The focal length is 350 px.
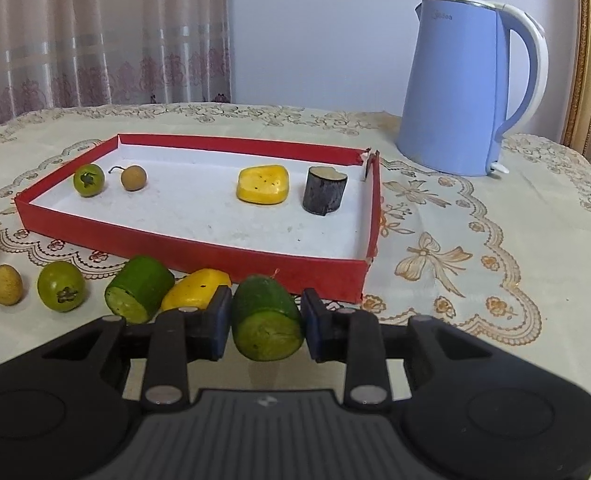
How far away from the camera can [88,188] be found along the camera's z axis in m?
0.31

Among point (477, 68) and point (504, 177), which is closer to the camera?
point (477, 68)

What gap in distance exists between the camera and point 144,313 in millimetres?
190

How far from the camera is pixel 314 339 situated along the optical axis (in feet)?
0.33

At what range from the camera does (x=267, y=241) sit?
0.28m

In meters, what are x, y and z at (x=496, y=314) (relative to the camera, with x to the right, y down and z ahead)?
(0.144, 0.055, 0.217)

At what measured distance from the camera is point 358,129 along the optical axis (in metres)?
0.54

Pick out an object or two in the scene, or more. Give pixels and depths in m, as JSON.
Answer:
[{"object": "pale blue electric kettle", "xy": [464, 90], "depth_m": 0.365}, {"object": "green cut gourd-like chunk", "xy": [266, 317], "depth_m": 0.117}, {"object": "white floor", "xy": [194, 215], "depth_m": 0.301}]

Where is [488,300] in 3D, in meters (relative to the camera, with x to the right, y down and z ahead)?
(0.144, 0.048, 0.229)

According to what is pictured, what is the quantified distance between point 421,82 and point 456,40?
0.253 ft

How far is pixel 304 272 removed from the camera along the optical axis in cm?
21.2

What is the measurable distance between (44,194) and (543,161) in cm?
73.2

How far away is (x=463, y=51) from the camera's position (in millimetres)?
343

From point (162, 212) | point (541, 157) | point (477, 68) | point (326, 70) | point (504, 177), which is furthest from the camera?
point (326, 70)

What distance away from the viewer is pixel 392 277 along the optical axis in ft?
0.81

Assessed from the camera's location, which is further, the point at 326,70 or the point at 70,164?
the point at 326,70

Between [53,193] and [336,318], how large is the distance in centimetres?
33.4

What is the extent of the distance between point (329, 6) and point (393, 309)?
1.13m
